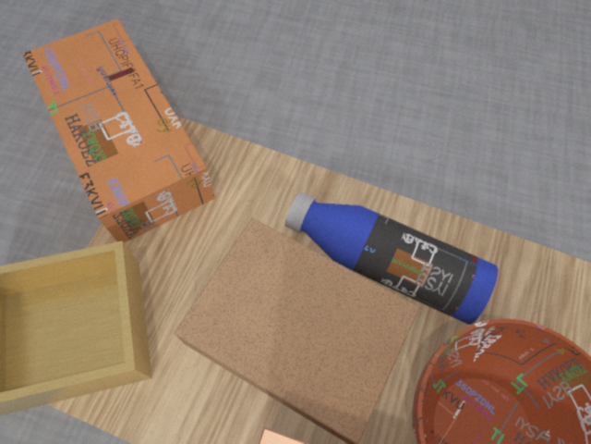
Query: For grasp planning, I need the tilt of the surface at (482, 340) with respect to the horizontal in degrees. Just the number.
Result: 70
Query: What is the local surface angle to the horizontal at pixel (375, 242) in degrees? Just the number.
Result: 19
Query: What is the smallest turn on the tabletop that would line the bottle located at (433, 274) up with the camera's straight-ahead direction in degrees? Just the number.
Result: 68
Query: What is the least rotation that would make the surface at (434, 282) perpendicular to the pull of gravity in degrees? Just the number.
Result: 39
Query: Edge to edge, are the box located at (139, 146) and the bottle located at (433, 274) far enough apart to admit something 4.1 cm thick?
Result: Yep.
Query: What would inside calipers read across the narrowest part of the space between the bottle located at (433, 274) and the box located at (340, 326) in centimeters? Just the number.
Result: 0.7
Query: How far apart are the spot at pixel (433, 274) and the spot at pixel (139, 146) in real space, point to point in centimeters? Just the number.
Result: 23.9
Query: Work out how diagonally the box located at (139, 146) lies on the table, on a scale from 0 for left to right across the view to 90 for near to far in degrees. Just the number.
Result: 59
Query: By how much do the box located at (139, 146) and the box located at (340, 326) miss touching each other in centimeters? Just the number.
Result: 5.0
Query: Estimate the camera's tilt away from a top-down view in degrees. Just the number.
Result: 25
